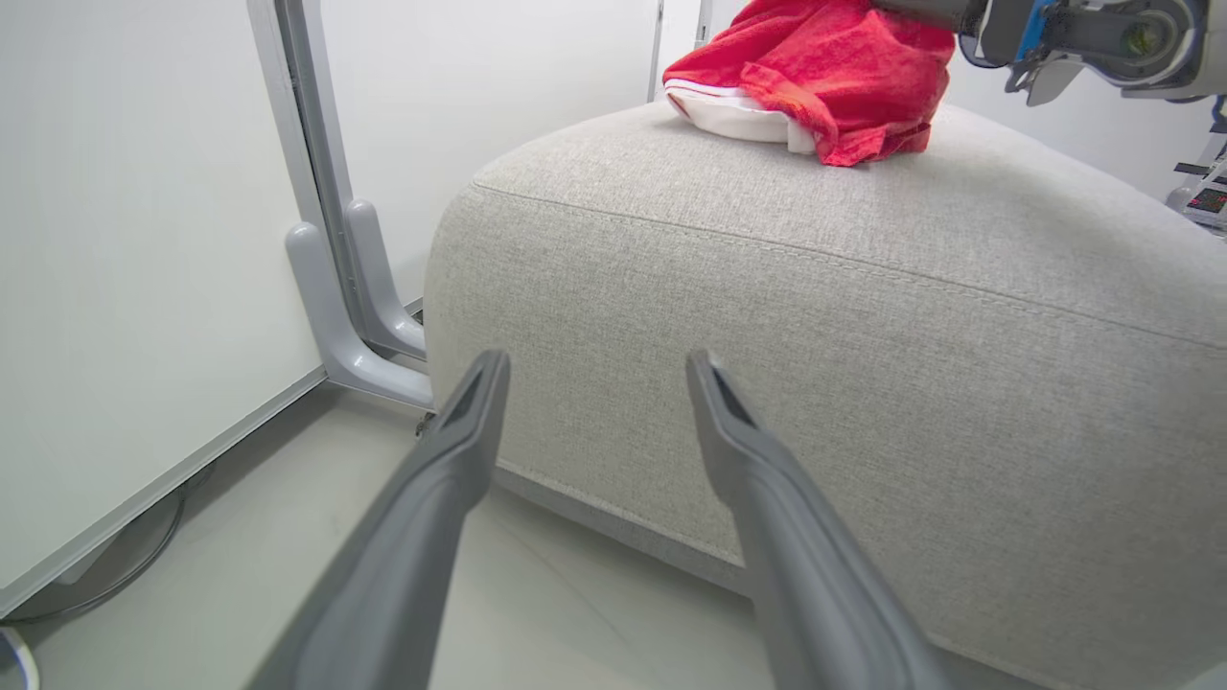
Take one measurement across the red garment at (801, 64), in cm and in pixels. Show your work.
Physical size ≈ 15.5 cm
Endpoints: (721, 33), (932, 115)
Apparent size = sqrt((932 - 721)^2 + (115 - 33)^2) = 226 px
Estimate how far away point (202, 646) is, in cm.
35.4
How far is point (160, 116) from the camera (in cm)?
33.2
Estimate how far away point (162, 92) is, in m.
0.329
